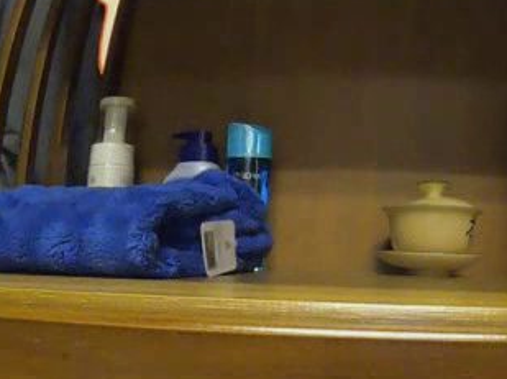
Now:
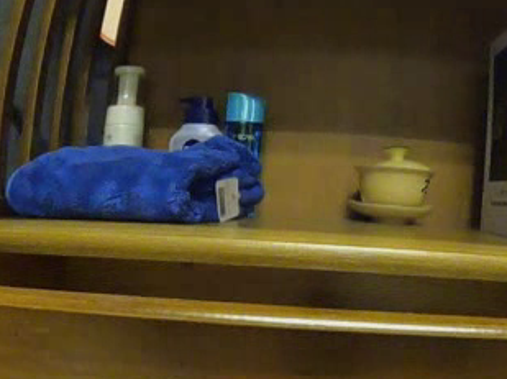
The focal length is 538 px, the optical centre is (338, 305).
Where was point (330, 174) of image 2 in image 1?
[354, 218]
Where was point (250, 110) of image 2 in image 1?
[255, 144]
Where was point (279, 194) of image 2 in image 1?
[293, 244]
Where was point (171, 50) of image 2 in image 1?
[168, 80]
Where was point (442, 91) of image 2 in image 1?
[481, 117]
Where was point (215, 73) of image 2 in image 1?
[218, 104]
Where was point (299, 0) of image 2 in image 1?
[310, 19]
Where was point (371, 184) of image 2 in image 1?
[403, 227]
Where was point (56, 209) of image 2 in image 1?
out of view
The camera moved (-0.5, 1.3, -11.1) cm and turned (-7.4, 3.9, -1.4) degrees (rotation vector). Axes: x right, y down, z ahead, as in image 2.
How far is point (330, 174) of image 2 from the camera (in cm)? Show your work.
In image 1: (354, 218)
Lens distortion: too large to triangulate
Estimated depth ≈ 62.0 cm
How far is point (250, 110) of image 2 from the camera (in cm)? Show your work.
In image 1: (255, 144)
Lens distortion: too large to triangulate
Estimated depth ≈ 53.5 cm
